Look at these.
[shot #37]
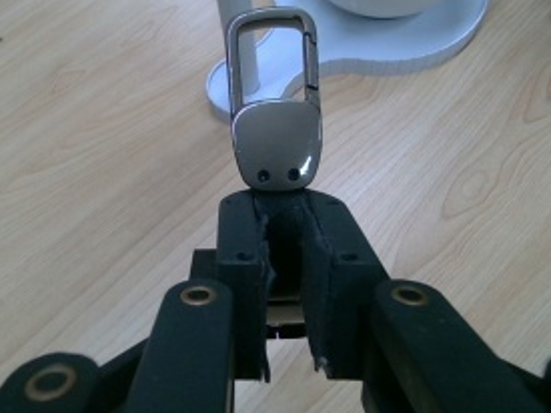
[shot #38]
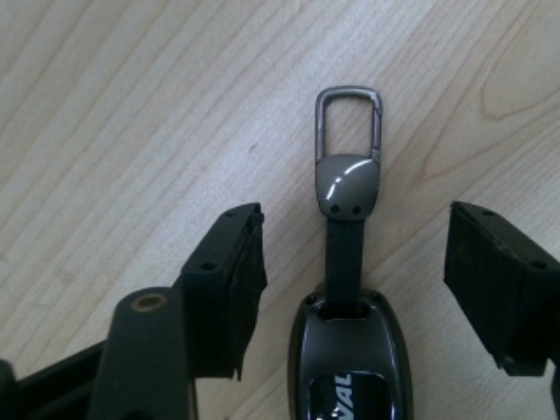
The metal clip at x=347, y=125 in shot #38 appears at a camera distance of 12.6 cm.
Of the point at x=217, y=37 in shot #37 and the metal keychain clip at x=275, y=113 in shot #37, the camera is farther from the point at x=217, y=37 in shot #37.
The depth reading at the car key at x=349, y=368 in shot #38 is 11.4 cm.
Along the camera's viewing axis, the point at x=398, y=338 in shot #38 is 11.6 cm out.
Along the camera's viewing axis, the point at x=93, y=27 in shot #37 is 36.2 cm out.
